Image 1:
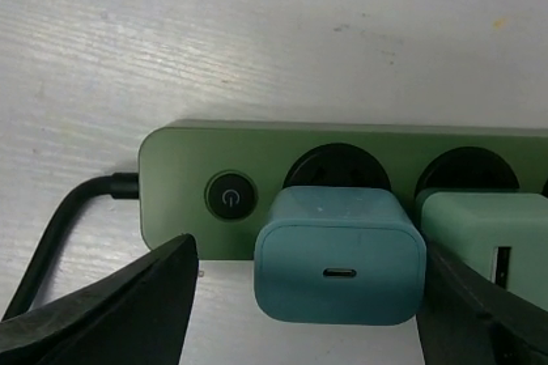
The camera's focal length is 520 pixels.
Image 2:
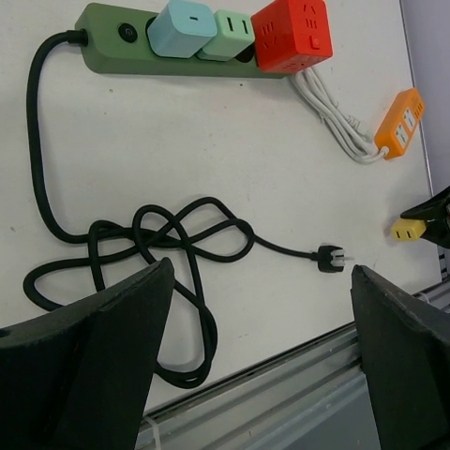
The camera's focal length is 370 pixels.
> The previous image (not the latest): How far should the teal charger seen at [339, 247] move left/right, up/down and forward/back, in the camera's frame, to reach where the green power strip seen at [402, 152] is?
Right by 2.2 centimeters, up by 2.5 centimeters and forward by 4.4 centimeters.
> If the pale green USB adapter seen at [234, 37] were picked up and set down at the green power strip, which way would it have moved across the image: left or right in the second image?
Left.
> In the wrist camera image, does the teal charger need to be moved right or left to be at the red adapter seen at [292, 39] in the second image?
Right.
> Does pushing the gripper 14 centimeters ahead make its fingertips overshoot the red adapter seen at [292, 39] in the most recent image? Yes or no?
No.
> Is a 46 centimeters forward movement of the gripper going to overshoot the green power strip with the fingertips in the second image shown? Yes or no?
Yes.
